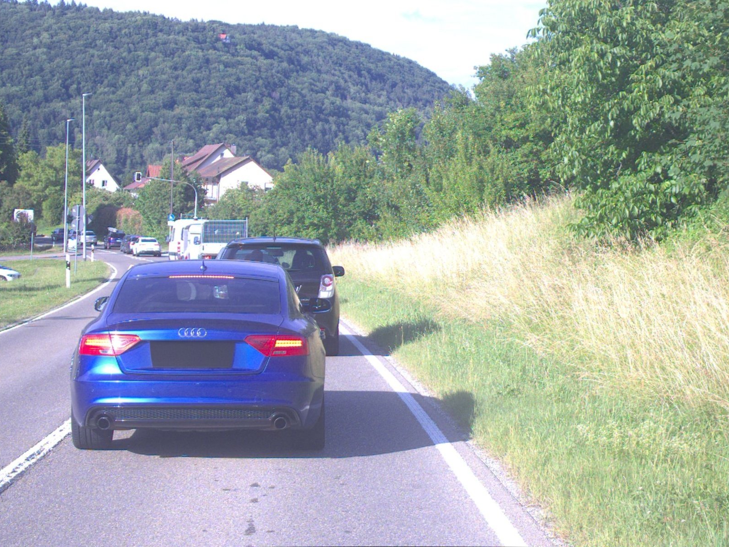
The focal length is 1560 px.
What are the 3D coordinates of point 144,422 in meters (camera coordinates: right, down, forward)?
(-1.45, 0.98, 10.32)

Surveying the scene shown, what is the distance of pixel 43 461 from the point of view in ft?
36.1

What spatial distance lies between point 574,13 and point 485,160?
23017mm

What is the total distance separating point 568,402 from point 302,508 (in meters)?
4.66

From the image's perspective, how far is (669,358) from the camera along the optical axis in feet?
50.1

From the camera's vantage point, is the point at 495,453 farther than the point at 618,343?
No

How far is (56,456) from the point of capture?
442 inches

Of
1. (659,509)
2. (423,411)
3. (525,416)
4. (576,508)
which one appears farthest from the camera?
(423,411)

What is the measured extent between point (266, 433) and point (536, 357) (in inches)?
285

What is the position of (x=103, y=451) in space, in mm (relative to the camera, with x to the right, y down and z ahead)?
(-1833, 1243, 10995)

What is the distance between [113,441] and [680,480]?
3.98 metres

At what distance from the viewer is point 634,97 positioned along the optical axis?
27367 millimetres

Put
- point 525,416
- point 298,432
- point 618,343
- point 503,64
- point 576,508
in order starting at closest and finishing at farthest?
point 576,508 → point 298,432 → point 525,416 → point 618,343 → point 503,64

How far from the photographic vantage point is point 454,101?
57620 millimetres

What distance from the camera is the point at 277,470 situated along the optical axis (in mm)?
10508

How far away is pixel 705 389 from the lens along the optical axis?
1287 cm

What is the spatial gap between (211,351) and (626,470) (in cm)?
290

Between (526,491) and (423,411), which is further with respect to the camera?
(423,411)

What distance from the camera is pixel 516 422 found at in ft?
39.7

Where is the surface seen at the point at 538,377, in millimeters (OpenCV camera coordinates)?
(1707, 1012, 15295)

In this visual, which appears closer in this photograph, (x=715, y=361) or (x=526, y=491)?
(x=526, y=491)

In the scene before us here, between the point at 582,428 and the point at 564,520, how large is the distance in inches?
123

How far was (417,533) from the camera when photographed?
27.4 feet
